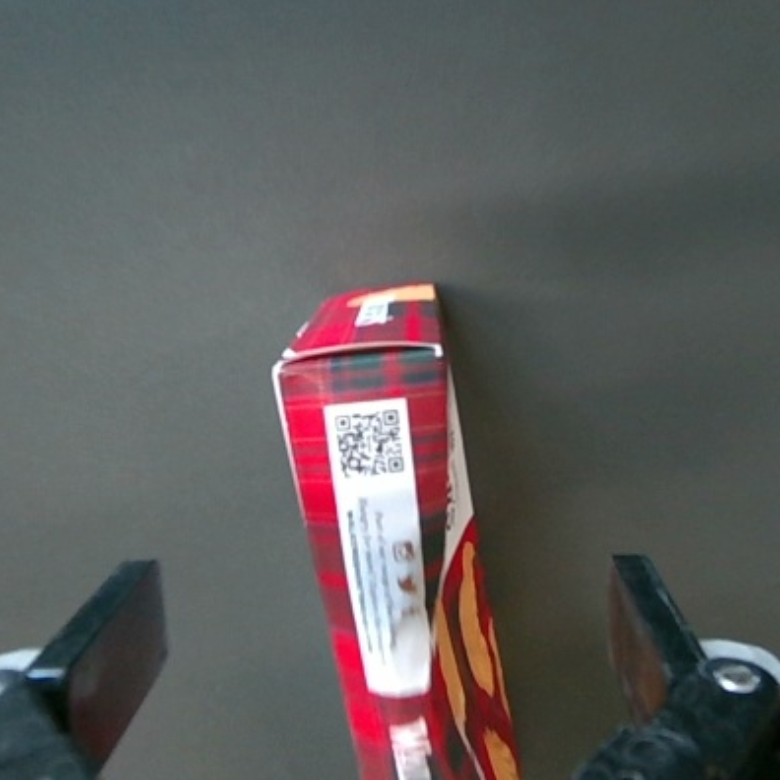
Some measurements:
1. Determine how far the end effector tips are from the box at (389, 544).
1.0 inches.
